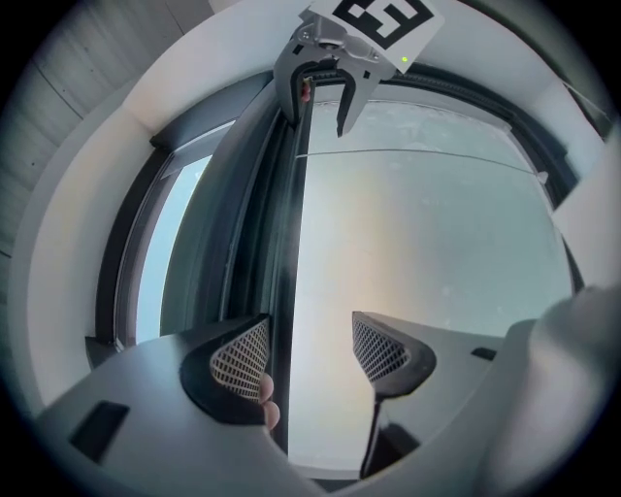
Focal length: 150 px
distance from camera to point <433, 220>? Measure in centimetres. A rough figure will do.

16 centimetres

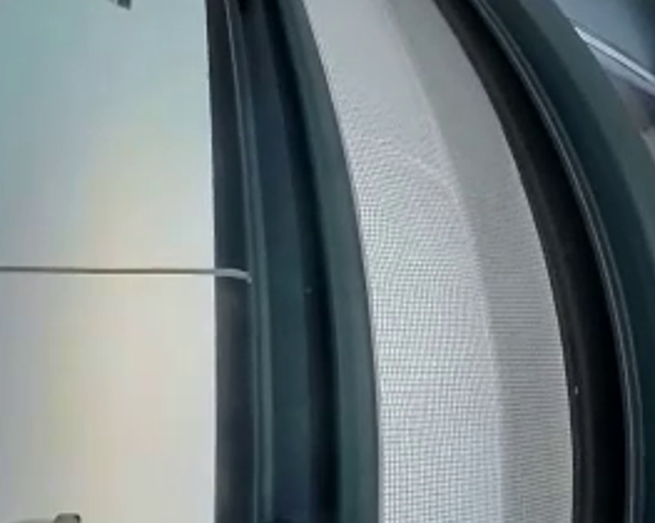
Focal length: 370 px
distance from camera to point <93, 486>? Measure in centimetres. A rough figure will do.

12 centimetres

